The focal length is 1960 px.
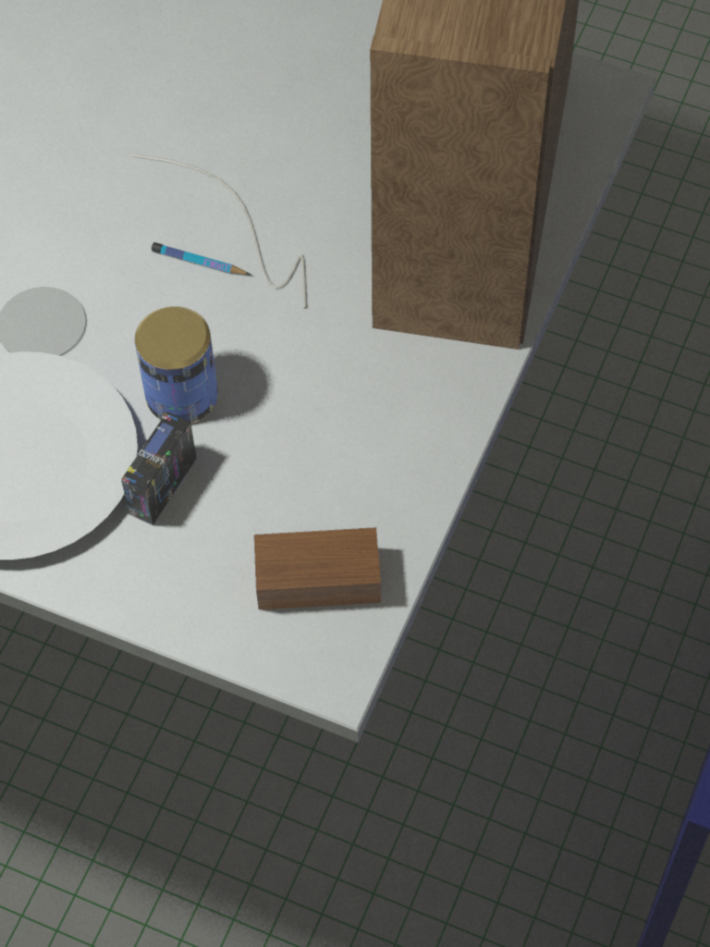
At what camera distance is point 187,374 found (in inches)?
74.85

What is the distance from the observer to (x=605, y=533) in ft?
9.469

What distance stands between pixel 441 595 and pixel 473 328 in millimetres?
894

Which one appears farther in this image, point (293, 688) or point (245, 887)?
point (245, 887)

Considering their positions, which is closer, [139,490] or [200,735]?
[139,490]

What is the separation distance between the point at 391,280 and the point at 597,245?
1.256 m

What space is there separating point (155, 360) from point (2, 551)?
0.236 m

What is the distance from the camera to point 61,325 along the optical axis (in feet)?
6.689

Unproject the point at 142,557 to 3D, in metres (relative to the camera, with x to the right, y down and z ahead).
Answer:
(-0.206, 0.081, 1.905)

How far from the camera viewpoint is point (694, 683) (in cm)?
276.2

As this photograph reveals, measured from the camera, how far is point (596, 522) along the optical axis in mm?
2896

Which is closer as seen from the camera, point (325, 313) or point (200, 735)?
point (325, 313)

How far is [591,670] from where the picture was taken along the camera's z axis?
2.774m

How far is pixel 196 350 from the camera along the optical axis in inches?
74.56

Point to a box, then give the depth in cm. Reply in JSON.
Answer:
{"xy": [159, 468], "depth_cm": 187.4}

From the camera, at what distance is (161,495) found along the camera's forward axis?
1908 millimetres

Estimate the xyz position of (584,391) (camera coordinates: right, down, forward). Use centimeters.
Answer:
(35.2, -12.6, 301.1)

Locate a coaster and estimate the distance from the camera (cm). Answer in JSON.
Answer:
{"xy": [42, 322], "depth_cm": 204.2}

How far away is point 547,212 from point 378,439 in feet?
1.113
